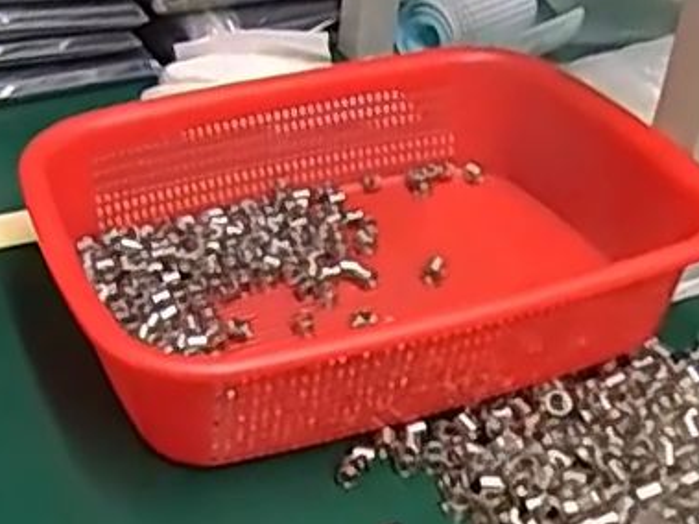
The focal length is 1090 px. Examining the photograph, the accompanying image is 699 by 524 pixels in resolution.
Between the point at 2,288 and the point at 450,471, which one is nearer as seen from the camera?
the point at 450,471

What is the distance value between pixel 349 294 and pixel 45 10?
32.5 centimetres

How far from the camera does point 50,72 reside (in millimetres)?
720

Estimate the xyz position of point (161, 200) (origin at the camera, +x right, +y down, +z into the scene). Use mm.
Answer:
(-99, -33, 569)

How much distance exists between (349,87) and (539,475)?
0.243 m

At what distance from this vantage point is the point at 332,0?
79.6 centimetres

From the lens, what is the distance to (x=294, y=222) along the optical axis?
568mm

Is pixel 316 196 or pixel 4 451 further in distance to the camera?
pixel 316 196

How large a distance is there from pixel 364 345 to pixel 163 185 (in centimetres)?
19.6

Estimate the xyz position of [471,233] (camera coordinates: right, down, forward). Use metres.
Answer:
(0.060, -0.015, 0.574)

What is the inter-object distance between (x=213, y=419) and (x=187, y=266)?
12.9 centimetres

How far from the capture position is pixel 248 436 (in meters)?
0.434

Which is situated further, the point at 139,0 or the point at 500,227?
the point at 139,0

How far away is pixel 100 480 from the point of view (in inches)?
17.70

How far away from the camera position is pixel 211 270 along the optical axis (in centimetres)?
52.8

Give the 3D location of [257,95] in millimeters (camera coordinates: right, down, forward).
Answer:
(-49, -88, 574)

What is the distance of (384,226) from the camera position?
0.579 meters

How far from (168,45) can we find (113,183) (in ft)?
0.765

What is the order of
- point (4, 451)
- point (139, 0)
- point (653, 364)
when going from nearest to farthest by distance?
point (4, 451) < point (653, 364) < point (139, 0)

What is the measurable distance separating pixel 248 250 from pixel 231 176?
0.195ft

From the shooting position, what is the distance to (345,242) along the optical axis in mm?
555

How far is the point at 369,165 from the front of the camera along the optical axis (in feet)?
2.023

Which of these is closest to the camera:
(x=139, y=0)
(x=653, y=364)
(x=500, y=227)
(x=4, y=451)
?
(x=4, y=451)
